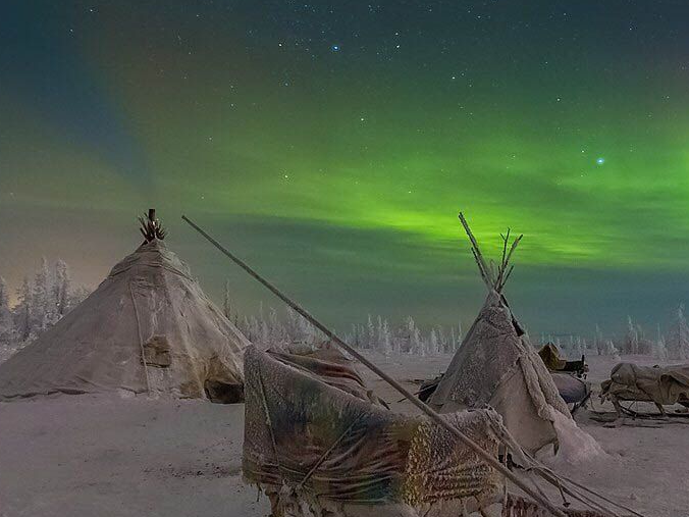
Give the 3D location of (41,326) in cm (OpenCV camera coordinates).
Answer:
(-2633, 644, 5599)

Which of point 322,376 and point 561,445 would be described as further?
point 561,445

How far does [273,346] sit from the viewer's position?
6499mm

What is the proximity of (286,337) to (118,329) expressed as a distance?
54.3 metres

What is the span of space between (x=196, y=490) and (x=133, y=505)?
2.39 feet

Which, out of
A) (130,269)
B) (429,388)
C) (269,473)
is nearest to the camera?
(269,473)

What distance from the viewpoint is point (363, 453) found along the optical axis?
396cm

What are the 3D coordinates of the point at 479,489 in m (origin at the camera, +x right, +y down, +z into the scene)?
(1.02, 1.76, 4.16)

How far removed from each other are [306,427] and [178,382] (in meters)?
10.6

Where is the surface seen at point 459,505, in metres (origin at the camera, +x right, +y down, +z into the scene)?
(0.84, 1.81, 4.04)

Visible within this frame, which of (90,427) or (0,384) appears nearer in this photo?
(90,427)

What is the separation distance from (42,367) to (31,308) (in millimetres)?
47676

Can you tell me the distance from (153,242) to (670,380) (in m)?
13.4

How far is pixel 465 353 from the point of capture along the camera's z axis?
10071 millimetres

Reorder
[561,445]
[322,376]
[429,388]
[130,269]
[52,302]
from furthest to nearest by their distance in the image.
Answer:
[52,302] > [130,269] > [429,388] > [561,445] > [322,376]

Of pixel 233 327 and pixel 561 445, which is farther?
pixel 233 327

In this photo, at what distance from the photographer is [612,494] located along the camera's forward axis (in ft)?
20.0

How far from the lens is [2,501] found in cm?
668

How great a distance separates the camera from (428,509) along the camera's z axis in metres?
3.86

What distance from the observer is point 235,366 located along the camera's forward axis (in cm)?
1509

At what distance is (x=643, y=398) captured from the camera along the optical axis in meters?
11.5

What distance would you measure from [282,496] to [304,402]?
0.76 m

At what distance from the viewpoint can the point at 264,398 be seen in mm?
4818
